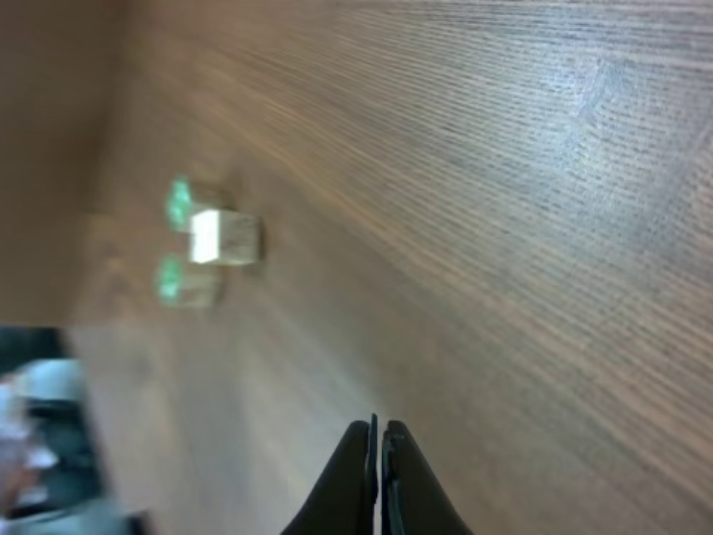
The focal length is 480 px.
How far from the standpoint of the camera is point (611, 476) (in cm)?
14.2

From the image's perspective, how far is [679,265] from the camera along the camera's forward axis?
13.0cm

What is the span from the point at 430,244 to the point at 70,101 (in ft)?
1.978

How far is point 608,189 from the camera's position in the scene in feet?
0.480

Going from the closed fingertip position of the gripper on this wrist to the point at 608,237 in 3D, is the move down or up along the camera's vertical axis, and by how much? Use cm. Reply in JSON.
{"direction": "up", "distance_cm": 4.4}

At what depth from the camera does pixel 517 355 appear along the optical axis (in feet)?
0.551

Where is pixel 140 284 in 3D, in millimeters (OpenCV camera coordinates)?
(-214, 17, 489)

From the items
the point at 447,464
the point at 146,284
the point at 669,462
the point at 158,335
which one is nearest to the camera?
the point at 669,462

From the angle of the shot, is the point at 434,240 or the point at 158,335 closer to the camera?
the point at 434,240

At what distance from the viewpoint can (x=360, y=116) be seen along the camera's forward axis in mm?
239

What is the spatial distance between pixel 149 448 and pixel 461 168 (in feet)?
1.318

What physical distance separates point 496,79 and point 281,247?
15.9 centimetres

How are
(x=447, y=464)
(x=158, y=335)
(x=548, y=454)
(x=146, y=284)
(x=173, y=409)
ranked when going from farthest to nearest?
(x=146, y=284)
(x=158, y=335)
(x=173, y=409)
(x=447, y=464)
(x=548, y=454)

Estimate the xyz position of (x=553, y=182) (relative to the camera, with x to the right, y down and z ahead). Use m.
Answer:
(0.067, -0.029, 0.160)

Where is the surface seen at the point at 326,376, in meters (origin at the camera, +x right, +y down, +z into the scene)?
(-0.015, 0.057, 0.252)

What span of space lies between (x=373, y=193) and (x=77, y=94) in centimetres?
56.0

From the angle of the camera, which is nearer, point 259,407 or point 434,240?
point 434,240

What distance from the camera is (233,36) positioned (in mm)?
354

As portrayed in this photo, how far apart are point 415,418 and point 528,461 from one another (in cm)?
5.3

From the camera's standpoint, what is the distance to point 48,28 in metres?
0.574

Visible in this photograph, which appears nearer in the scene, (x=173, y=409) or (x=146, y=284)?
(x=173, y=409)

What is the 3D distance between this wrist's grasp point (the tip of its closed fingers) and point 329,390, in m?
0.158

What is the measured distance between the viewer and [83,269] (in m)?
0.677

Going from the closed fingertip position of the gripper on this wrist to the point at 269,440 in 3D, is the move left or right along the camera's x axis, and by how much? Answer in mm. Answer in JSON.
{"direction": "left", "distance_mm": 56}

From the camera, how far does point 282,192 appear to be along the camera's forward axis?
292 mm

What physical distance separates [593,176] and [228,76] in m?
0.290

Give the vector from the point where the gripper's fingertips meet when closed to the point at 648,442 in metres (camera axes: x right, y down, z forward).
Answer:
(0.080, 0.016, 0.040)
